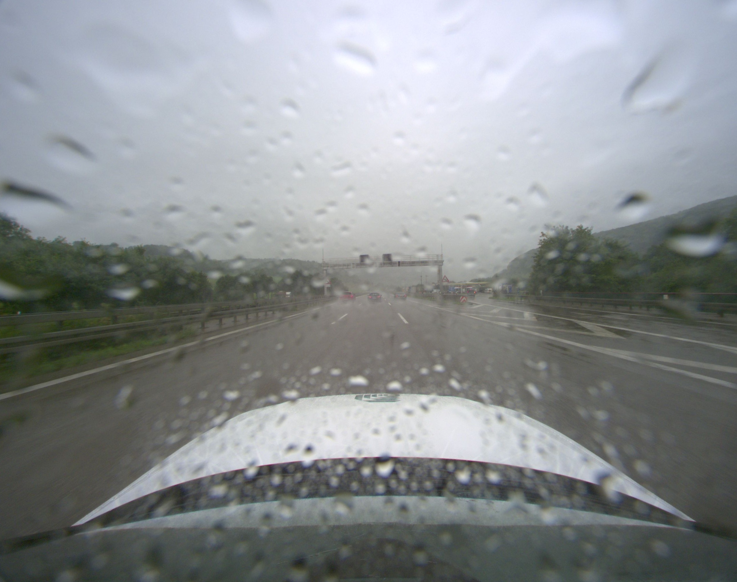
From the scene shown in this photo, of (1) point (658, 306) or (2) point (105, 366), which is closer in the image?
(2) point (105, 366)

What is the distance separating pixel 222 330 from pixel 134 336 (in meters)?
3.43

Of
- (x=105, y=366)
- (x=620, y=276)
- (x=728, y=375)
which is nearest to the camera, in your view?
(x=728, y=375)

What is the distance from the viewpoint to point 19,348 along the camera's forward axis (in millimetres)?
5643

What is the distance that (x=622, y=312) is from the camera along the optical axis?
17740 millimetres

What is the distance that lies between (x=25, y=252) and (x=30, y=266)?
542 centimetres

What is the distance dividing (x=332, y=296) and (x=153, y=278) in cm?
3284

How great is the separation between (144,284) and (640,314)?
6193cm

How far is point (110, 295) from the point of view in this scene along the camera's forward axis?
39.2 m

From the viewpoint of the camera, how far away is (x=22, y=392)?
4499 mm

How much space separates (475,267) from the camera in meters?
30.4

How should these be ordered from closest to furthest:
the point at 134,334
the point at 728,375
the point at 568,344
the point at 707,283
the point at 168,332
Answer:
the point at 728,375
the point at 568,344
the point at 134,334
the point at 168,332
the point at 707,283

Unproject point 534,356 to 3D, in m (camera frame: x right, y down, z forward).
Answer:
(3.74, 1.53, 6.42)

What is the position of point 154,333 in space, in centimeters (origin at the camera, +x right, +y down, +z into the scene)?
(-740, 146, 930)

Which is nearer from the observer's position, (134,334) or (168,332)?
(134,334)

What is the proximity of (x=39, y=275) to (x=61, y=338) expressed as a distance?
125 ft

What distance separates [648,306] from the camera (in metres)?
16.7

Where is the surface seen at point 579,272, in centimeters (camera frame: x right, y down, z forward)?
(2449, -200, 3279)

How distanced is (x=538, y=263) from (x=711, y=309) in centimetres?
2368

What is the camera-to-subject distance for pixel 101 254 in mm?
39650

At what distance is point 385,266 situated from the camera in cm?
4511

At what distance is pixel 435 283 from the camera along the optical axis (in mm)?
41517

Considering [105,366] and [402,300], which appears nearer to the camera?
[105,366]
